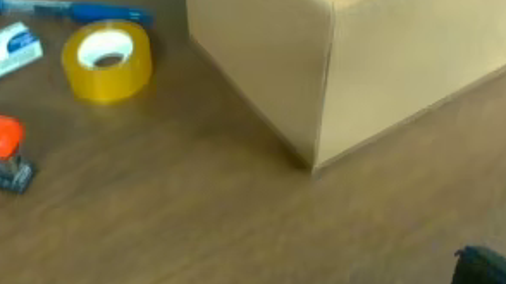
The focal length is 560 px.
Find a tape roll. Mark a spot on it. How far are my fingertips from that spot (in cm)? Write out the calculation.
Where the fingertips would meet: at (179, 276), depth ≈ 9.5 cm
Tape roll: at (105, 52), depth ≈ 34.1 cm
Forward = object depth - fingertip depth = 34.1 - 9.5 = 24.6 cm
Right of the fingertips ≈ -4.7 cm
Down from the fingertips ≈ -5.0 cm
Straight-line distance = √(forward² + right² + down²) = √(24.6² + (-4.7)² + (-5.0)²) = 25.5 cm
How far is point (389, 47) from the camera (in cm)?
25.0
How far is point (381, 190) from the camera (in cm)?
27.5
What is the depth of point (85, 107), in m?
0.332
